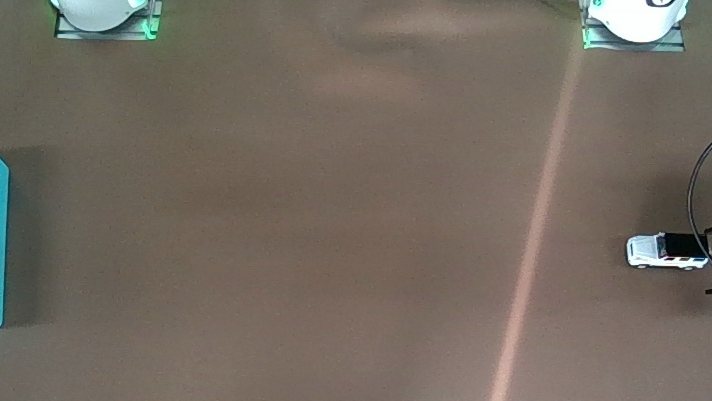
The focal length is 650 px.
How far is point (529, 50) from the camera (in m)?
1.238
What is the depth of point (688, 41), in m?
1.244
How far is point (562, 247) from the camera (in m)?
1.116
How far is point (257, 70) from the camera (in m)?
1.226
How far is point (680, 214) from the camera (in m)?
1.131
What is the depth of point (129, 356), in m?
1.054
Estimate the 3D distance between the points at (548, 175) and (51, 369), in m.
0.901
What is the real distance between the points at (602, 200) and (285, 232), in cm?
55.7
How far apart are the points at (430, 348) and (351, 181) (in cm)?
32.7
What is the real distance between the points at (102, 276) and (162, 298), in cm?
11.2
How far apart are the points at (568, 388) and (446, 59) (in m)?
0.639
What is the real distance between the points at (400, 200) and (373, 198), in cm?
4.7
